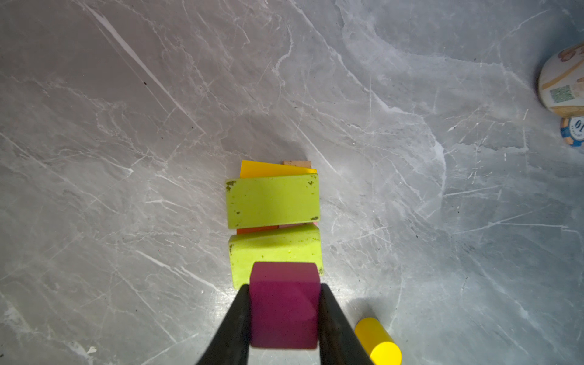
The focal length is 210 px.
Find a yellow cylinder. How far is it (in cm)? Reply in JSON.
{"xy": [384, 352], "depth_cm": 17.7}
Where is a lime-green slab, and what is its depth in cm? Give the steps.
Pixel: (274, 200)
Endpoints: (226, 204), (318, 198)
Apparent span = √((318 - 226)² + (204 - 198)²) = 92 px
Physical span ≈ 5.9 cm
Depth = focal length · physical span / apparent span = 210 · 5.9 / 92 = 13.5 cm
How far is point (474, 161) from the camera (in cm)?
21.2
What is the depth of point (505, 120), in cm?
21.4
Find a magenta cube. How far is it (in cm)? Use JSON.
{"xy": [284, 284], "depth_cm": 8.5}
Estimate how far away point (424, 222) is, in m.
0.209
